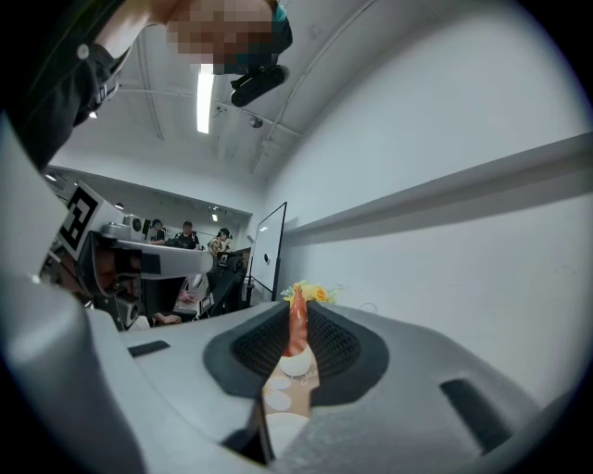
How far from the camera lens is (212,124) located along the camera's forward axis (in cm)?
190.5

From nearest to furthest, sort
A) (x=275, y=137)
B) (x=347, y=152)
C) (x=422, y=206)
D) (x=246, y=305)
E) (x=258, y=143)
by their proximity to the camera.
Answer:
(x=422, y=206) → (x=347, y=152) → (x=246, y=305) → (x=275, y=137) → (x=258, y=143)

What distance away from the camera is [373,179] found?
0.71 metres

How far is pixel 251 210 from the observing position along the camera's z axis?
3.11 m

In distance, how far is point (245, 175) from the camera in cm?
314.7

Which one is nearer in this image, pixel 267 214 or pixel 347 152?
pixel 347 152

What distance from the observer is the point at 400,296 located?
58.3 cm

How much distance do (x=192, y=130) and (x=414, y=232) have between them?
12.949 ft

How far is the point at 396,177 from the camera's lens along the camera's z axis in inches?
23.09

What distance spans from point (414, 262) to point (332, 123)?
1462mm

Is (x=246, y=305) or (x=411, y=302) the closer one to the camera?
(x=411, y=302)

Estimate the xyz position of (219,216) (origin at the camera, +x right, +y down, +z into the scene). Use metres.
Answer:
(-3.464, -0.747, 5.571)

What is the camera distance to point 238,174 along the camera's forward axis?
306.8 cm

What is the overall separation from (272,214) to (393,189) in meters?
1.38

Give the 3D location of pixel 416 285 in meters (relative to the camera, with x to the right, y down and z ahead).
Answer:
(0.566, 0.252, 0.529)

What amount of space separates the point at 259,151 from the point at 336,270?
2681 mm

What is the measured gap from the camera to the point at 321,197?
1.15 metres
